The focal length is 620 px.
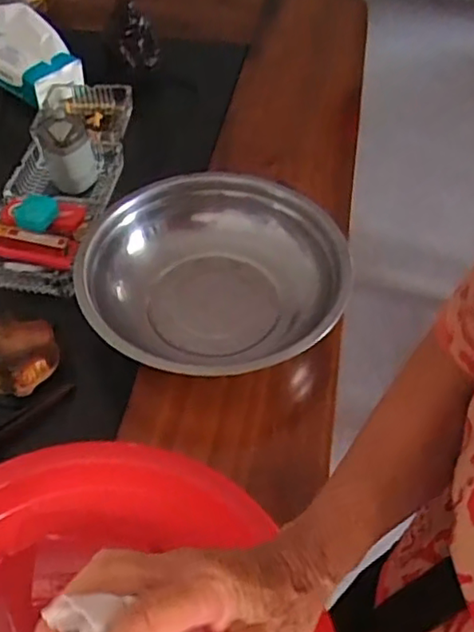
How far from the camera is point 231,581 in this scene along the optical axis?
11.69 inches

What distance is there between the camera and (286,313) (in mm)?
618

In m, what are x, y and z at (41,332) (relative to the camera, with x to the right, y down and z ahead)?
(-0.190, 0.016, 0.601)

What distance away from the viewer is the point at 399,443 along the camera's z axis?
0.380 meters

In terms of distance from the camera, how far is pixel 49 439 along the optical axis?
1.915 ft

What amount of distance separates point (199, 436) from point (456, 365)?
26.7 centimetres

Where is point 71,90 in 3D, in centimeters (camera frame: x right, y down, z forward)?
(-23.6, -32.1, 86.3)

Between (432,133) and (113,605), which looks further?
(432,133)

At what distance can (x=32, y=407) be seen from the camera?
1.887ft

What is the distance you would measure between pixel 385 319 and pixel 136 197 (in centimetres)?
88.3

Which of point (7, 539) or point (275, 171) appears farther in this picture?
point (275, 171)

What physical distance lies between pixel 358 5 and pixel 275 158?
489 millimetres

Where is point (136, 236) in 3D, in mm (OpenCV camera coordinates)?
(-106, -85, 655)

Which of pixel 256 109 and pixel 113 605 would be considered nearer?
pixel 113 605

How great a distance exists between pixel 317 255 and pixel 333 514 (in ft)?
1.065

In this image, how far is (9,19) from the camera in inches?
34.61

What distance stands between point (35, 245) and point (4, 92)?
1.177 ft

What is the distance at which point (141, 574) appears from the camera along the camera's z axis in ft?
0.996

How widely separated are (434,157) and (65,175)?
5.311ft

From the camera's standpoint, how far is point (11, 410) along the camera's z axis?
57.1cm

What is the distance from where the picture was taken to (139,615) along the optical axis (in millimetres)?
273

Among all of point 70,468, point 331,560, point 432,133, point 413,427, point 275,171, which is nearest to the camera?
point 331,560

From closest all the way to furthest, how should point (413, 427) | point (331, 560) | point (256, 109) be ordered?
point (331, 560)
point (413, 427)
point (256, 109)
